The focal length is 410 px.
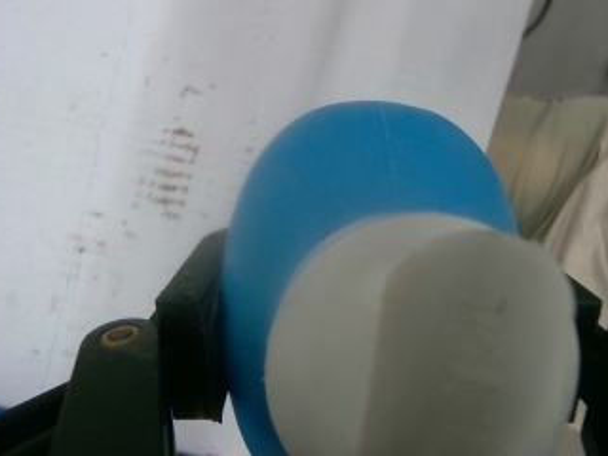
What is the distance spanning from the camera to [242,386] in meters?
0.078

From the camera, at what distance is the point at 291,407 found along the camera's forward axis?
0.059 m

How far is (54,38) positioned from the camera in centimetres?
32.2

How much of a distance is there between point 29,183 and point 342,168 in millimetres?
343

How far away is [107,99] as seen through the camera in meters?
0.326

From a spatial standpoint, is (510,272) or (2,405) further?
(2,405)

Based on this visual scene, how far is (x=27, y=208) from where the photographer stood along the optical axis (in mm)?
334

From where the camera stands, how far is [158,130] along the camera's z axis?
0.328 metres

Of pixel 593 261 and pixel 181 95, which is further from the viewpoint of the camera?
pixel 593 261

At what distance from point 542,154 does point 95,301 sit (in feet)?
1.484

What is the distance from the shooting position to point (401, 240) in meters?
0.060

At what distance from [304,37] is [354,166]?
280 mm

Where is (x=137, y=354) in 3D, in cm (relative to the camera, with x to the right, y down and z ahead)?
(-2.6, 2.0, 6.6)

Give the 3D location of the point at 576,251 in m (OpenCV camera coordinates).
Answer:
(0.263, 0.023, 0.387)

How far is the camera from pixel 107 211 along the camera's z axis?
33.4cm

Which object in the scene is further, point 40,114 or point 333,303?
point 40,114

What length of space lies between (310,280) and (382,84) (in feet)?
0.963
